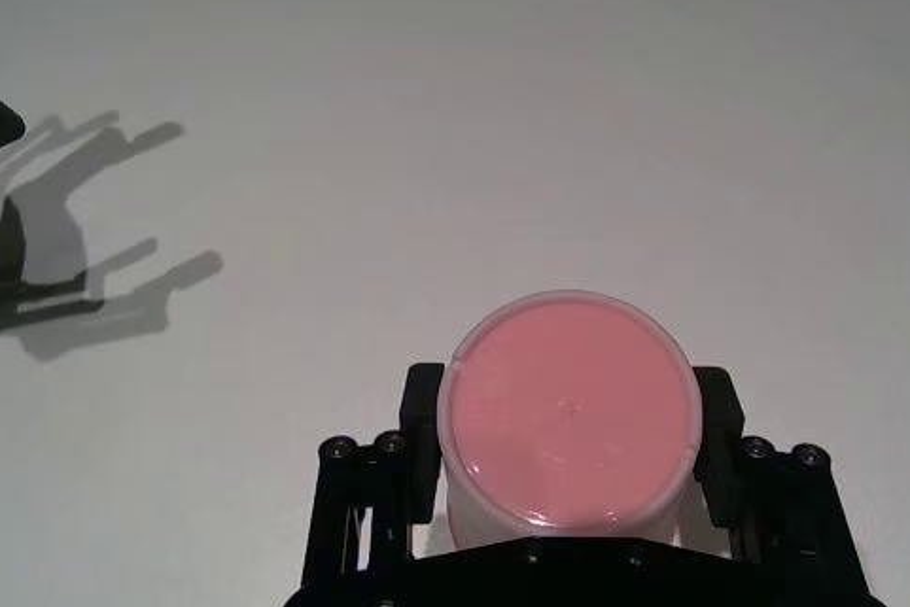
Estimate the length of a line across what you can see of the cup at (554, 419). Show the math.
True size ≈ 5.5 cm
Edges: (437, 420), (702, 418)
Size in pixels = √((702 - 437)² + (420 - 418)²) = 265 px
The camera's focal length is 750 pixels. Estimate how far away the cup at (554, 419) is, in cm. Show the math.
Distance = focal length × true size / size in pixels = 750 × 5.5 / 265 = 15.6 cm
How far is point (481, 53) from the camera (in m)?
0.330
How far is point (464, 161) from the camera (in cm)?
30.4
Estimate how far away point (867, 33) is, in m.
0.308
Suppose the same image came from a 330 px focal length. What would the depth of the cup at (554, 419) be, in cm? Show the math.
Distance = focal length × true size / size in pixels = 330 × 5.5 / 265 = 6.8 cm
